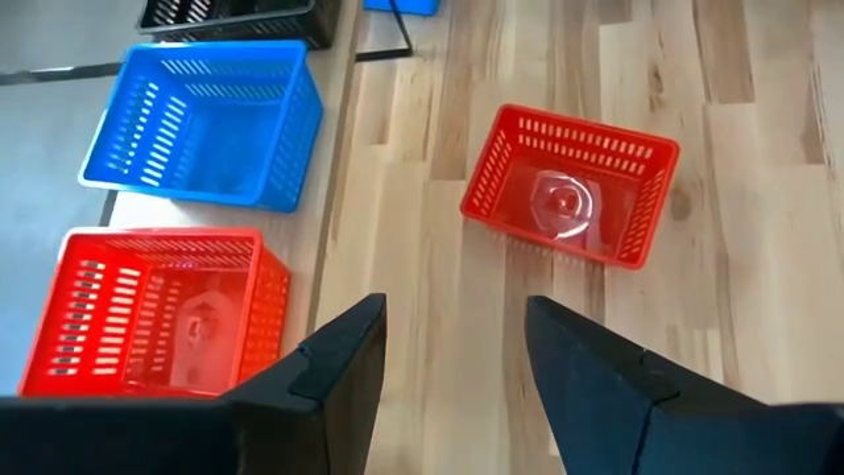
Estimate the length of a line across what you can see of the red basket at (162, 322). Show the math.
Physical size ≈ 15.1 cm
Opposite edges: (45, 312), (284, 312)
Size in pixels = 284 - 45 = 239 px
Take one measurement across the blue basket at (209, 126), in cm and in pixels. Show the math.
Physical size ≈ 15.4 cm
Opposite edges: (109, 104), (317, 129)
Size in pixels = √((317 - 109)² + (129 - 104)²) = 209 px
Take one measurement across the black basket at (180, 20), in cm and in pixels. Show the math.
Physical size ≈ 15.9 cm
Opposite edges: (137, 24), (336, 24)
Size in pixels = 336 - 137 = 199 px
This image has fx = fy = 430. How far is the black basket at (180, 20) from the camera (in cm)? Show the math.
Distance = focal length · physical size / size in pixels = 430 · 15.9 / 199 = 34.4 cm
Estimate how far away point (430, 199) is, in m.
0.452
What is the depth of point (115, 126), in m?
0.310
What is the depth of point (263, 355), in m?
0.258
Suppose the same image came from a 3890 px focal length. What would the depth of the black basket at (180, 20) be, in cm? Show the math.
Distance = focal length · physical size / size in pixels = 3890 · 15.9 / 199 = 310.8 cm
